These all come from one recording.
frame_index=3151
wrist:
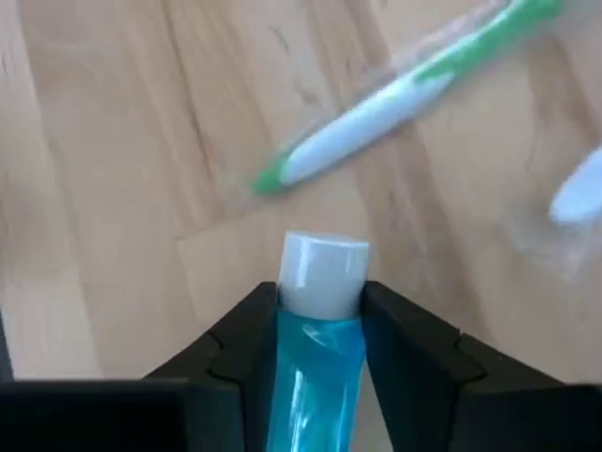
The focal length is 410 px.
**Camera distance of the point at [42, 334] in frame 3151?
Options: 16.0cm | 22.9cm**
16.0cm

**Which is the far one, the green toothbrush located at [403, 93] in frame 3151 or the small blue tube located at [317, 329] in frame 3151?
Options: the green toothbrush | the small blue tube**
the green toothbrush

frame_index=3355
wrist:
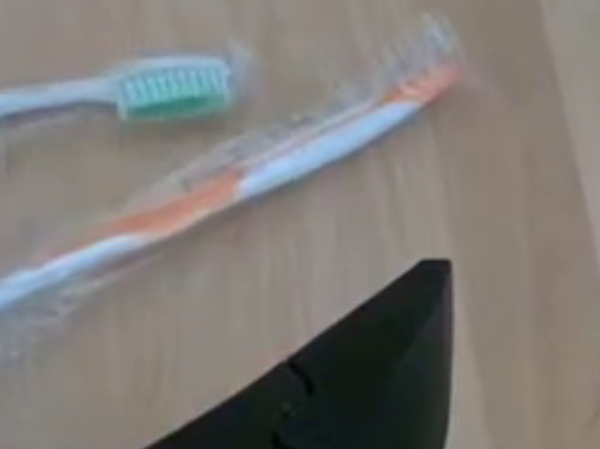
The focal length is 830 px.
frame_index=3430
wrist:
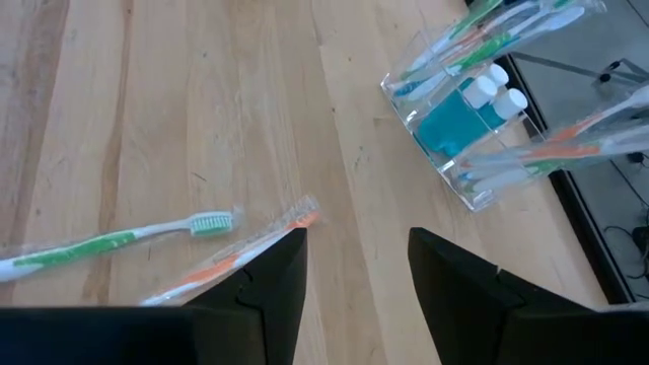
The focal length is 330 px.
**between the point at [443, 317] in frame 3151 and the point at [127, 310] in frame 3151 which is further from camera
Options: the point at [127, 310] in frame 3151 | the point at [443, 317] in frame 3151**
the point at [127, 310] in frame 3151

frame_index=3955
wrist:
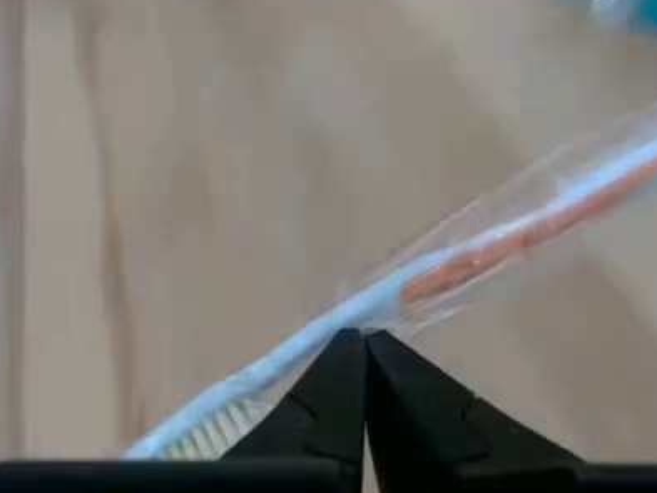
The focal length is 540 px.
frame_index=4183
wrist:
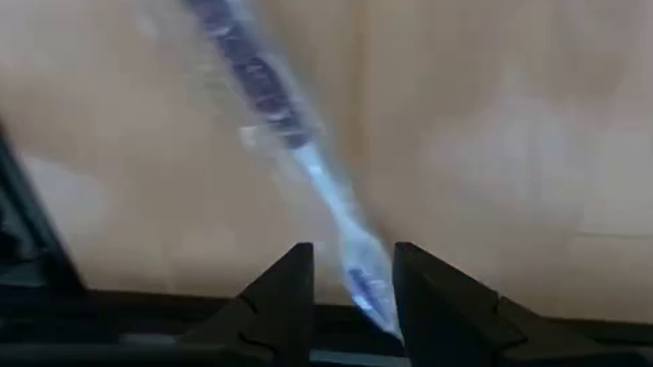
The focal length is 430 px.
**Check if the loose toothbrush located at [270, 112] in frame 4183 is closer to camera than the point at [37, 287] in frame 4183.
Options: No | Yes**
Yes

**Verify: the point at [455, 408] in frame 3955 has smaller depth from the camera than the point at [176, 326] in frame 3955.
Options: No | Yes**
Yes

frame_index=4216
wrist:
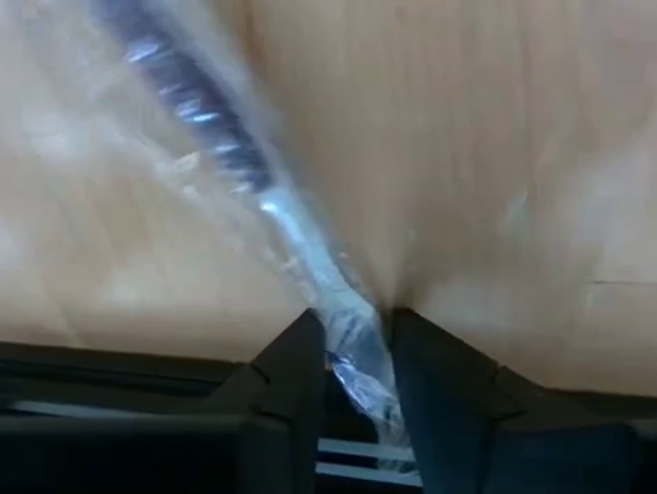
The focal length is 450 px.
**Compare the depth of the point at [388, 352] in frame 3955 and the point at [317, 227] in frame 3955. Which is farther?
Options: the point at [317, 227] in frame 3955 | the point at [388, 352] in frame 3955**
the point at [317, 227] in frame 3955

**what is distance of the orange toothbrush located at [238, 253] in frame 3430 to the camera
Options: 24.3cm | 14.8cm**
24.3cm

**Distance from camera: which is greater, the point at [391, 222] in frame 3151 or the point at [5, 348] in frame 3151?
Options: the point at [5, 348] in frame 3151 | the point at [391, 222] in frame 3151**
the point at [5, 348] in frame 3151

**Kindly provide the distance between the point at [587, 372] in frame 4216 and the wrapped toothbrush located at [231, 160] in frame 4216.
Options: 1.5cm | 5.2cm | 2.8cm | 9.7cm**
9.7cm

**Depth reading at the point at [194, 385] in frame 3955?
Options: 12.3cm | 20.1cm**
20.1cm

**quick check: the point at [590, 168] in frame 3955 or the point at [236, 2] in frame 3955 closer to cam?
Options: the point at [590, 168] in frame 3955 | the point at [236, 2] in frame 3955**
the point at [590, 168] in frame 3955

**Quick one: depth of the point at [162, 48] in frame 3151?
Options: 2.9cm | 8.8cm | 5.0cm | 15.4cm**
15.4cm

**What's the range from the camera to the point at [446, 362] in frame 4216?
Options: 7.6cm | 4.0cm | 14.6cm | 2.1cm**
7.6cm

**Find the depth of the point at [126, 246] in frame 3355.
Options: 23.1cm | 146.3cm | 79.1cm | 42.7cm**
23.1cm

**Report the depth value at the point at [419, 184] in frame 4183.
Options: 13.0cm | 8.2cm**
13.0cm

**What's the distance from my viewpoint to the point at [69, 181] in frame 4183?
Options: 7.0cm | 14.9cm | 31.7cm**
14.9cm

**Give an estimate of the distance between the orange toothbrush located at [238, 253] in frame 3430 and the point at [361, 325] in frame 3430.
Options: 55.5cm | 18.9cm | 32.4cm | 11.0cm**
11.0cm

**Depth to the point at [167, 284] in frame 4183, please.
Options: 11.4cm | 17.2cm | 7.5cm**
17.2cm

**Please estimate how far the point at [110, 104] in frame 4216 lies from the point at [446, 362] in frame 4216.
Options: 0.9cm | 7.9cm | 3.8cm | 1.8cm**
7.9cm

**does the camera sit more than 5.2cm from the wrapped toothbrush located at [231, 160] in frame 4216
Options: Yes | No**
Yes

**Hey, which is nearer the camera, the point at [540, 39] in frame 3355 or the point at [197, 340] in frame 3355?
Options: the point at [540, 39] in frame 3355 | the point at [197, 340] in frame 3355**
the point at [197, 340] in frame 3355

